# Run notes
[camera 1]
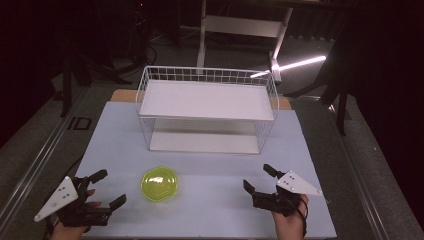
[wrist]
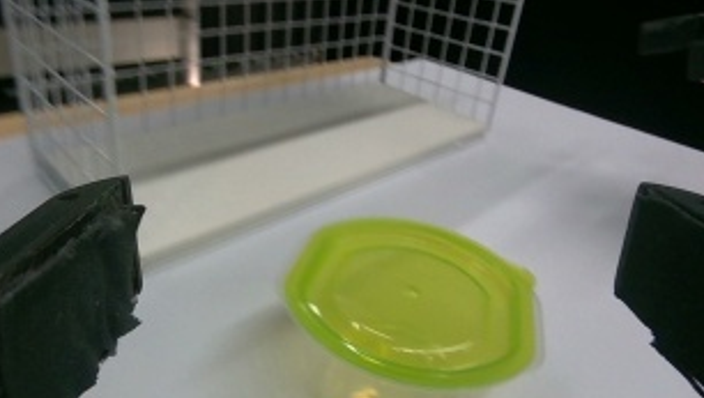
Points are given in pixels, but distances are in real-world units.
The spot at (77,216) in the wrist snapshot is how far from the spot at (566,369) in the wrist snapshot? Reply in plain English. Straight-line distance, the spot at (566,369) in the wrist snapshot to the spot at (77,216) in the wrist snapshot: 272 millimeters.
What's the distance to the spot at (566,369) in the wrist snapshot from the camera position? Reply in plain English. The depth of the spot at (566,369) in the wrist snapshot is 277 millimeters.
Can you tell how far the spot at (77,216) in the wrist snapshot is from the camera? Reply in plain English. The estimated depth of the spot at (77,216) in the wrist snapshot from the camera is 74 millimeters.
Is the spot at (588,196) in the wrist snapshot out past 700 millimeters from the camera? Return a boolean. False
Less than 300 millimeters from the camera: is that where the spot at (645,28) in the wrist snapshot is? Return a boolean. False
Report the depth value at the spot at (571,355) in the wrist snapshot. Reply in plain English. In camera coordinates, the spot at (571,355) in the wrist snapshot has a depth of 286 millimeters.
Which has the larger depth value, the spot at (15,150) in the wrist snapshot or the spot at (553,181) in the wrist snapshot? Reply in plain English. From the camera's viewpoint, the farther of the spot at (15,150) in the wrist snapshot and the spot at (553,181) in the wrist snapshot is the spot at (553,181) in the wrist snapshot.
